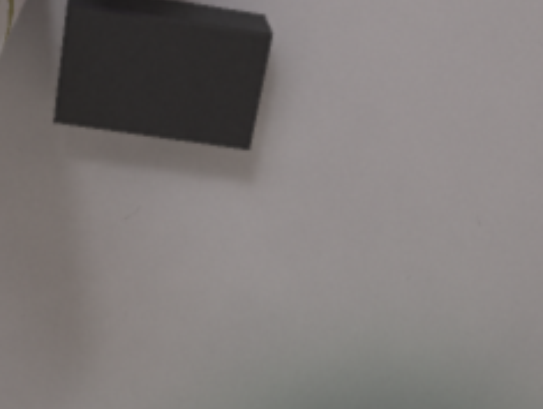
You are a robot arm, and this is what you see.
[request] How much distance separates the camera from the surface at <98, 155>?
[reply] Depth: 12 inches.
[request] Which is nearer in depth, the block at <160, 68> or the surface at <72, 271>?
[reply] The block at <160, 68>.
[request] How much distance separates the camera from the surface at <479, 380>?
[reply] It's about 14 inches away.
